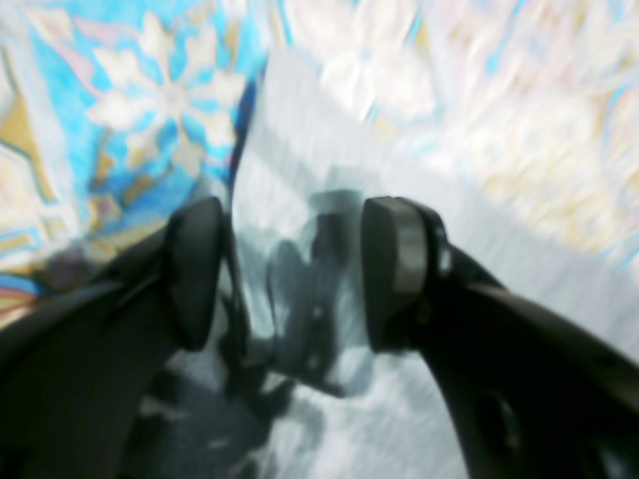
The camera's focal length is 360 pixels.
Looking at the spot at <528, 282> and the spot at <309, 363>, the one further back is the spot at <528, 282>.
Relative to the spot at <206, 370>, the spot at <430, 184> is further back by 3.9 centimetres.
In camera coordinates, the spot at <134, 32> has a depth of 14.0 centimetres.
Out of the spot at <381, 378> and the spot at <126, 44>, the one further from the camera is the spot at <381, 378>.
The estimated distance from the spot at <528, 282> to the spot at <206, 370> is 17.0 centimetres.
